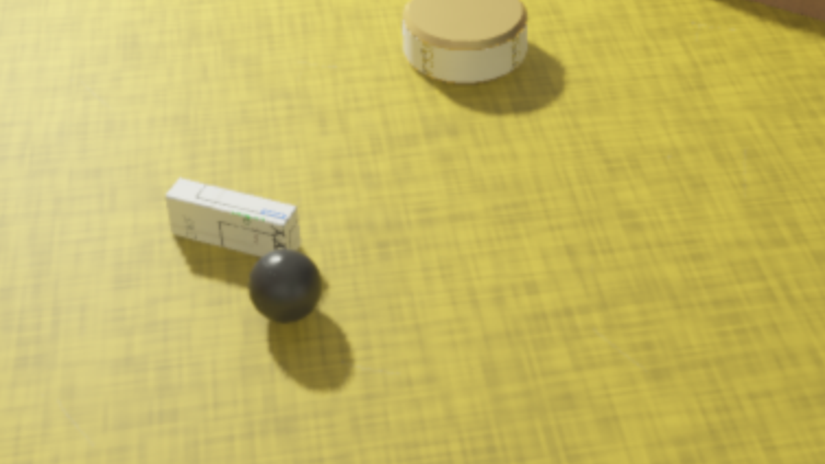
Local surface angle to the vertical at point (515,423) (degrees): 90
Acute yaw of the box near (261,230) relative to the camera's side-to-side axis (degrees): 21
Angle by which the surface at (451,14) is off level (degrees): 0
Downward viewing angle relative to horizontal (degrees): 42
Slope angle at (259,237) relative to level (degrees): 90
